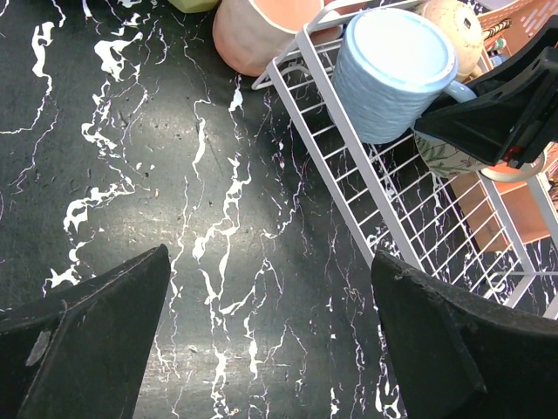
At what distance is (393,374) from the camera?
40.5cm

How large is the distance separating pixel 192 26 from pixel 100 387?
0.359 metres

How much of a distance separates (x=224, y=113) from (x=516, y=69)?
0.857 feet

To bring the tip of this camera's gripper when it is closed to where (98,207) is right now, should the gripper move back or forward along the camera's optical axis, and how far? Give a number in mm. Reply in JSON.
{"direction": "forward", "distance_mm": 136}

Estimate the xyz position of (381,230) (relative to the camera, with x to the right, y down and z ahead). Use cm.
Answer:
(13.8, 2.4, 43.4)

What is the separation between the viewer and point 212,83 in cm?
35.5

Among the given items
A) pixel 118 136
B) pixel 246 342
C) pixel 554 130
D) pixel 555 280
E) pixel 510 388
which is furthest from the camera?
pixel 555 280

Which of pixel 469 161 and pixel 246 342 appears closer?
pixel 246 342

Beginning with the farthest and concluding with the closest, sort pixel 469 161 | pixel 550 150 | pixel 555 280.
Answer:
pixel 555 280 → pixel 550 150 → pixel 469 161

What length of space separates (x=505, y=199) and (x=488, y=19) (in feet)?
0.869

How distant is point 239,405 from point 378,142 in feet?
0.936

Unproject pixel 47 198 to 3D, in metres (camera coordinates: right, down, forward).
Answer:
(-0.179, -0.010, 0.269)

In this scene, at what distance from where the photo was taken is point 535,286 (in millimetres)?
587

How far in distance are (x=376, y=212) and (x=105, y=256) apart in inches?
12.20

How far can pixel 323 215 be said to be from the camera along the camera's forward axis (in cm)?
39.5

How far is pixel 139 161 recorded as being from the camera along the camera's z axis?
307 mm

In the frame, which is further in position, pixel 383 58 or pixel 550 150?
pixel 550 150

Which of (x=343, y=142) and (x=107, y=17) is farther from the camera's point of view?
(x=343, y=142)

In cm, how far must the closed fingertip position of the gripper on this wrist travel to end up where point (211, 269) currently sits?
18.5

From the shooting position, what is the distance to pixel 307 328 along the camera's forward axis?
1.182 feet

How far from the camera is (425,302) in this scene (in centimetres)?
9.4

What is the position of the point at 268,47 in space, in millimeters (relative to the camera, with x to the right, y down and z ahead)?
(-4, -154, 320)

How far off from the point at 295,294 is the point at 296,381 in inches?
3.41

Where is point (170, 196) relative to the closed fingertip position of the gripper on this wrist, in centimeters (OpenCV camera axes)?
(-9.2, -3.3, 16.6)

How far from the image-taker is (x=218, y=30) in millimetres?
339

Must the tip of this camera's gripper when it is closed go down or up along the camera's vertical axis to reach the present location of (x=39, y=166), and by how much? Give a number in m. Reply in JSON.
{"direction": "up", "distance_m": 0.055}

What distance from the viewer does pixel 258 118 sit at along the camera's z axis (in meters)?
0.375
